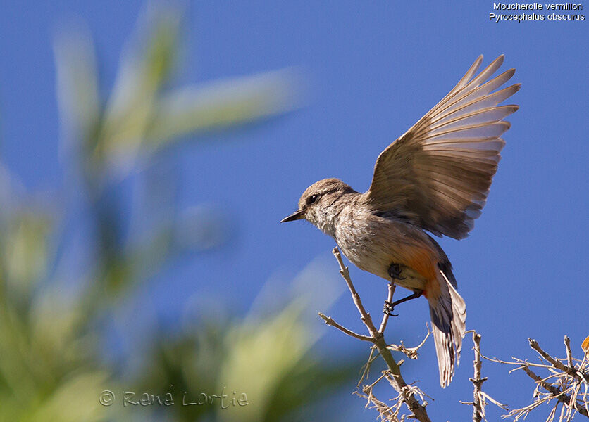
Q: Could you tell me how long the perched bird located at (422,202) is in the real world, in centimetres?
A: 13.5
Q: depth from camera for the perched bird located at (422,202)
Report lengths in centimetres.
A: 53.5
